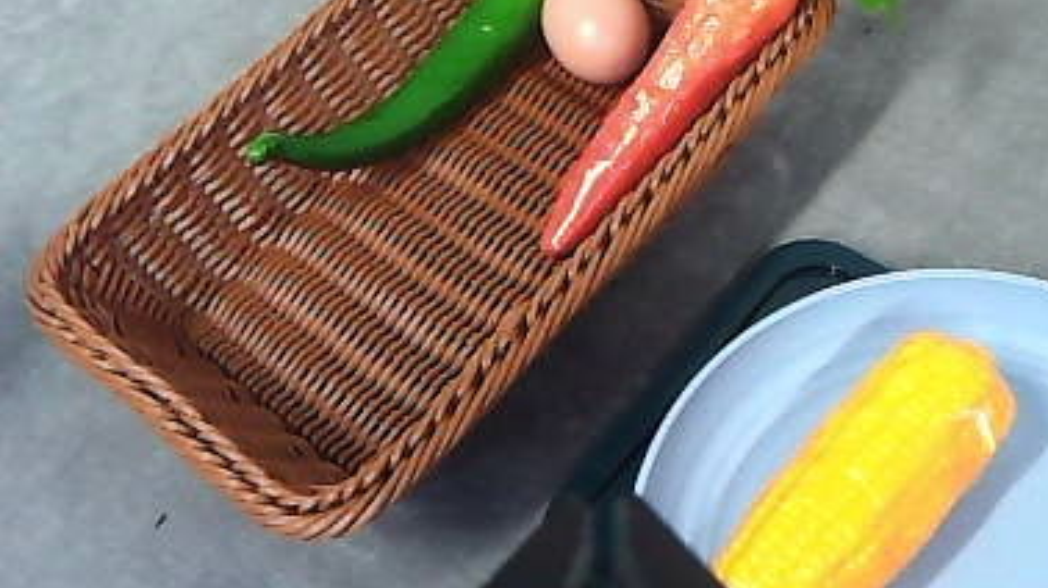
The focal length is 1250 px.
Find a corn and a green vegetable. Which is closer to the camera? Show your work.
Corn: at (841, 520), depth ≈ 35.8 cm
Green vegetable: at (492, 34), depth ≈ 53.3 cm
Comparison: 35.8 < 53.3
Closer: corn
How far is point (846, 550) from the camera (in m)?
0.356
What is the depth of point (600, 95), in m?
0.538
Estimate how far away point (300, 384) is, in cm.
48.3
